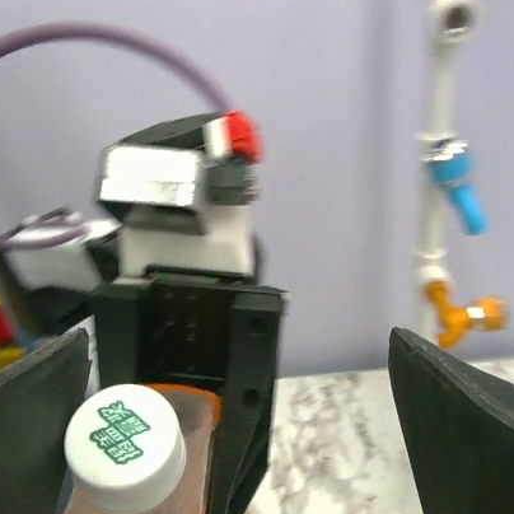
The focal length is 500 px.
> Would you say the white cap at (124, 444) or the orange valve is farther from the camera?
The orange valve.
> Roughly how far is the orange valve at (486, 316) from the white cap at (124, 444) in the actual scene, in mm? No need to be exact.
~500 millimetres.
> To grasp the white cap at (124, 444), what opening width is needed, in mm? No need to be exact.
~28 millimetres.
